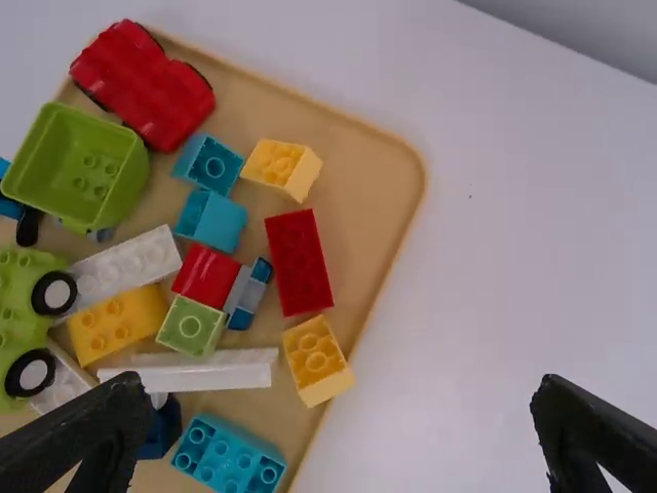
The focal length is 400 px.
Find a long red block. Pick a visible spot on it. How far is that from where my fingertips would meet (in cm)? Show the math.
Where the fingertips would meet: pixel (339, 396), depth ≈ 9.5 cm
Long red block: pixel (298, 262), depth ≈ 25.5 cm
Ahead = object depth − fingertip depth = 25.5 − 9.5 = 16.0 cm
Right of the fingertips ≈ -2.5 cm
Down from the fingertips ≈ -2.7 cm
Distance = √(ahead² + right² + down²) = √(16.0² + (-2.5)² + (-2.7)²) = 16.4 cm
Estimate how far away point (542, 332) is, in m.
0.273
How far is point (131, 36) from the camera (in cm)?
27.2
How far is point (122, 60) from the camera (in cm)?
27.0
